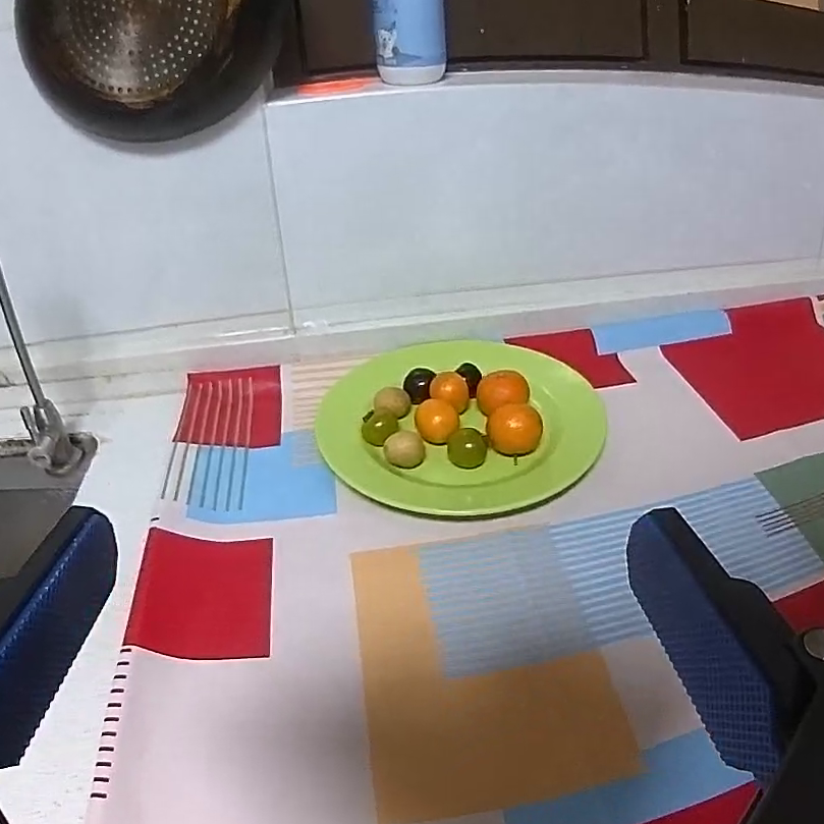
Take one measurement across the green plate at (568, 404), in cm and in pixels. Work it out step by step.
Real size ~ 21.9 cm
Edge pixels: (315, 428), (605, 428)
Size in the image = 605 - 315 = 290 px
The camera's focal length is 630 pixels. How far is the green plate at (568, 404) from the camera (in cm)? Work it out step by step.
Depth = focal length * real size / size in the image = 630 * 21.9 / 290 = 47.6 cm
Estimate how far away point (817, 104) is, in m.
0.502
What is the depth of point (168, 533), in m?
0.386
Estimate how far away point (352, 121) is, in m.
0.492
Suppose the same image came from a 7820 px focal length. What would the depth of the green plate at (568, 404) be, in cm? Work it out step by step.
Depth = focal length * real size / size in the image = 7820 * 21.9 / 290 = 590.5 cm
